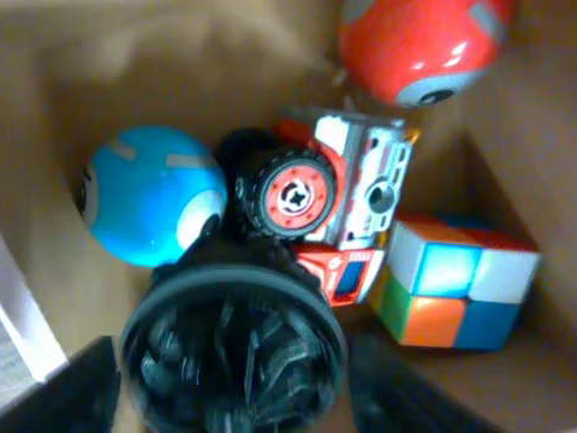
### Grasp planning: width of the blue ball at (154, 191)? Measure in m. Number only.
0.053

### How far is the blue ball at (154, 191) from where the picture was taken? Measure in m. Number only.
0.138

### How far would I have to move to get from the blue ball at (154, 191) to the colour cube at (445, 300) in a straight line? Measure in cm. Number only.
12.6

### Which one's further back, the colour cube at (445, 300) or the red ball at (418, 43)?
colour cube

